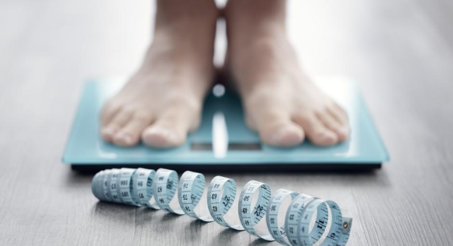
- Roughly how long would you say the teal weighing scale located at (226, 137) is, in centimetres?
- Roughly 30.0 centimetres.
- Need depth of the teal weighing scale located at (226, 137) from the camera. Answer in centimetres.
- 94.4 centimetres or so.
